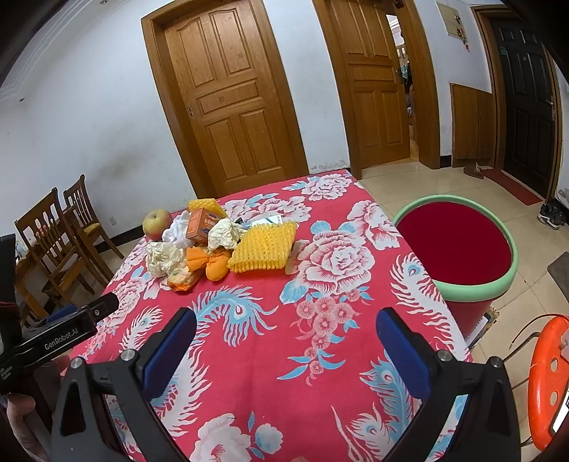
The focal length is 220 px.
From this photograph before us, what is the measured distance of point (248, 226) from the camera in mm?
354

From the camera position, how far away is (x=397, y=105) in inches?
64.41

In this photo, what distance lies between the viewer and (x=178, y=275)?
277 millimetres

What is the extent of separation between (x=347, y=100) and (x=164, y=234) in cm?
163.1

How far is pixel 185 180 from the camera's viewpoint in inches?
66.12

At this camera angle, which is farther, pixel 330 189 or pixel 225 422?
pixel 330 189

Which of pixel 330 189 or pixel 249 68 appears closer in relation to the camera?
pixel 330 189

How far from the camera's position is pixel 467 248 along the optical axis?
1.123 feet

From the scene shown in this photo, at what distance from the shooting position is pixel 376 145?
6.033 ft

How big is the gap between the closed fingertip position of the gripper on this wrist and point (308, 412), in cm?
9.4

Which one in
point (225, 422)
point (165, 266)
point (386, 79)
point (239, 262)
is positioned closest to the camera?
point (225, 422)

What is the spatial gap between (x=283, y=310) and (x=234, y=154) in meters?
1.843

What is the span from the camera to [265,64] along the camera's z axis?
1298 mm

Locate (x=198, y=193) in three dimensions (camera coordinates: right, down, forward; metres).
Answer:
(-0.753, -0.469, 1.761)

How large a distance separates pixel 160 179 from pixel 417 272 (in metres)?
2.008

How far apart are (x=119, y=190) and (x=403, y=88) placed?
3022 mm

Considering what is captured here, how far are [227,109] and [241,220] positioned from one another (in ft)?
5.462

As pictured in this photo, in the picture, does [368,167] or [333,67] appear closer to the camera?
[333,67]

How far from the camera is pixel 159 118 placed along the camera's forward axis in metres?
1.321

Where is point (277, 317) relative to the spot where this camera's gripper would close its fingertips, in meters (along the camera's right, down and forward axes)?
(-0.009, 0.036, 0.088)

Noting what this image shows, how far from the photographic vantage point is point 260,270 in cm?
28.1

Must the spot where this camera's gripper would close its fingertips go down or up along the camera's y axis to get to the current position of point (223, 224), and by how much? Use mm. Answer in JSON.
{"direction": "up", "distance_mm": 68}

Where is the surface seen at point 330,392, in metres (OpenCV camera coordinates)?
(0.036, 0.116, 0.144)

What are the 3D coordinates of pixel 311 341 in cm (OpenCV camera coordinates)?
(2.4, 8.7, 18.7)

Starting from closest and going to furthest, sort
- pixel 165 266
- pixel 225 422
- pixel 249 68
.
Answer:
1. pixel 225 422
2. pixel 165 266
3. pixel 249 68

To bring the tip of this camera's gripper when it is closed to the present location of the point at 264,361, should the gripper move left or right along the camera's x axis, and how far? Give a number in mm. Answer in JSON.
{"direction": "left", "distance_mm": 20}

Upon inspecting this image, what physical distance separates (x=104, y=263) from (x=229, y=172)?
1381 millimetres
